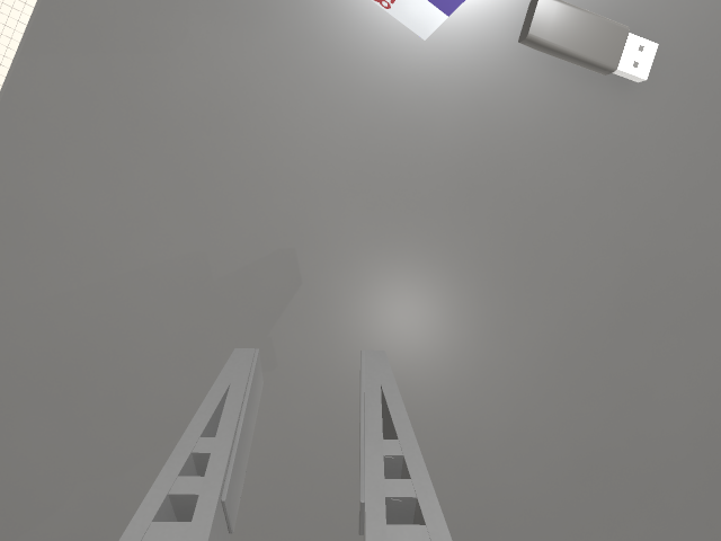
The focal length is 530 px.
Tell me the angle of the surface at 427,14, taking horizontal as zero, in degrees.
90°
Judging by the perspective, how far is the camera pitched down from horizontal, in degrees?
78°
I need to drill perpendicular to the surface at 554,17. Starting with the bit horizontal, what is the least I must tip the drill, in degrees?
90°
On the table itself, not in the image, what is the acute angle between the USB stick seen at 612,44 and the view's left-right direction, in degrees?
16°
